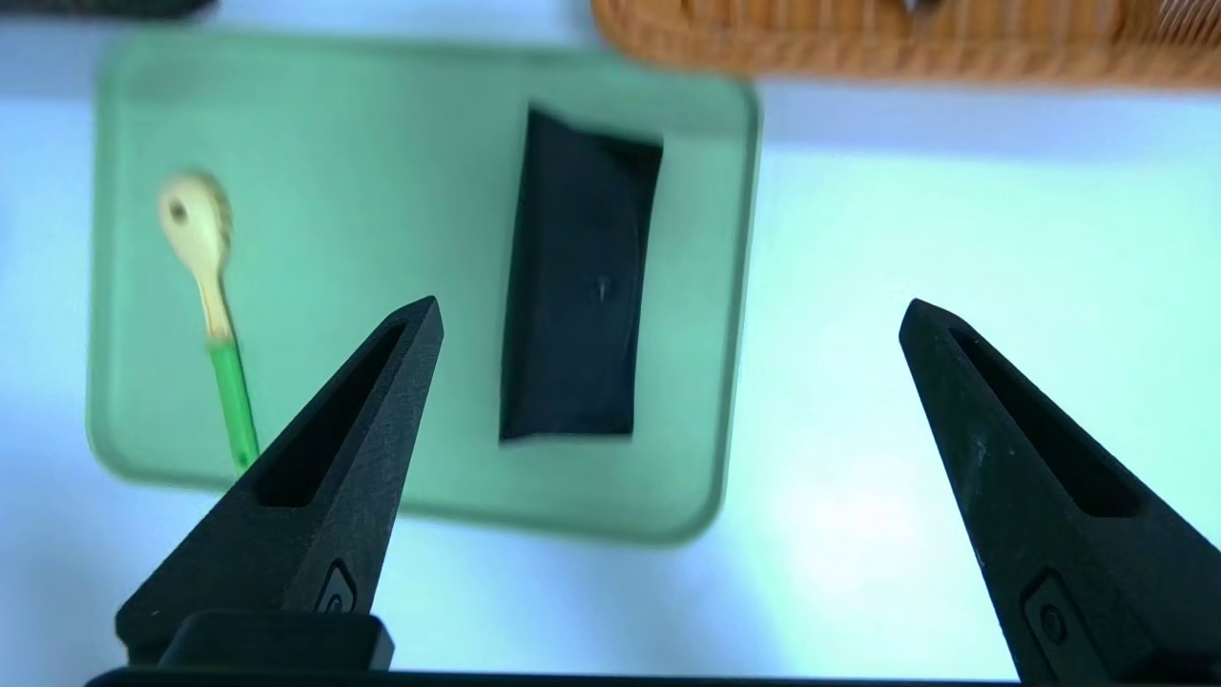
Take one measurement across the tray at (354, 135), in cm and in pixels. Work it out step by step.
Physical span: about 39.0 cm
Edges: (93, 244), (740, 310)
Span in pixels = sqrt((740 - 93)^2 + (310 - 244)^2) = 650 px
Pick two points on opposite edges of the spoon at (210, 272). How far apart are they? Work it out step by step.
Physical span: about 14.1 cm
Edges: (183, 175), (251, 414)
Span in pixels = sqrt((251 - 183)^2 + (414 - 175)^2) = 248 px
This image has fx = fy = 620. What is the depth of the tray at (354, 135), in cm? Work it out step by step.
Distance from the camera = focal length * physical span / span in pixels = 620 * 39.0 / 650 = 37.2 cm
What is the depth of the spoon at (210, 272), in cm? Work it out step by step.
Distance from the camera = focal length * physical span / span in pixels = 620 * 14.1 / 248 = 35.2 cm
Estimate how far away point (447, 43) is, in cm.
34.6
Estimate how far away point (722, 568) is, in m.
0.349
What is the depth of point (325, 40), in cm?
35.1
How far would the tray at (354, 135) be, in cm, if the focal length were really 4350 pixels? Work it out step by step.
Distance from the camera = focal length * physical span / span in pixels = 4350 * 39.0 / 650 = 261.0 cm
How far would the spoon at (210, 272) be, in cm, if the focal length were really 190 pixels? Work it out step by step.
Distance from the camera = focal length * physical span / span in pixels = 190 * 14.1 / 248 = 10.8 cm
